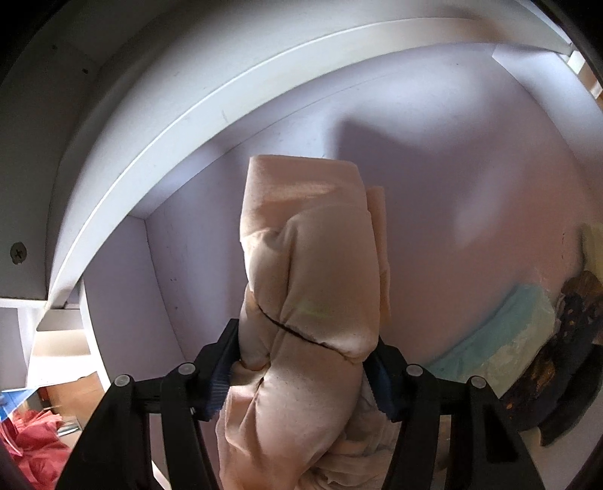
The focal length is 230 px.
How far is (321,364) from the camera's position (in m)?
0.08

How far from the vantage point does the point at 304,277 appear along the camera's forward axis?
3.20 inches

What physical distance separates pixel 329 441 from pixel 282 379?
0.04m

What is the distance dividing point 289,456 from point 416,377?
2.53 inches

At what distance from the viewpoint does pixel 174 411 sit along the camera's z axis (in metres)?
0.05

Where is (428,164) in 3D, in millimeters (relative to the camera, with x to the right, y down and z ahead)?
(99, -73, 146)

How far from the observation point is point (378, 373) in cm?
7.7

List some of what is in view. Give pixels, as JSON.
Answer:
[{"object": "light-blue folded cloth", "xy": [501, 332]}, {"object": "dark patterned cloth", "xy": [565, 358]}, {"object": "shelf board", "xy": [189, 124]}]

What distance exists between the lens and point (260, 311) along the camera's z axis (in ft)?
0.28

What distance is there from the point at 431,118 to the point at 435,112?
0.036ft

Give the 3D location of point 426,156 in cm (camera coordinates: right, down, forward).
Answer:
(9.9, -8.0, 14.6)

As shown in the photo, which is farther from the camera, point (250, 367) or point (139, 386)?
point (250, 367)

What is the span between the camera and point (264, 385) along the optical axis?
0.08m

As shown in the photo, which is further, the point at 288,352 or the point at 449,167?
the point at 449,167

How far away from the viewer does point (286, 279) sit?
8.5 centimetres

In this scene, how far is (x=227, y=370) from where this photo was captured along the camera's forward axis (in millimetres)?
81

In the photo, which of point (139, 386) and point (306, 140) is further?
point (306, 140)

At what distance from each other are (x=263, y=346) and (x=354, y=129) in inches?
6.67
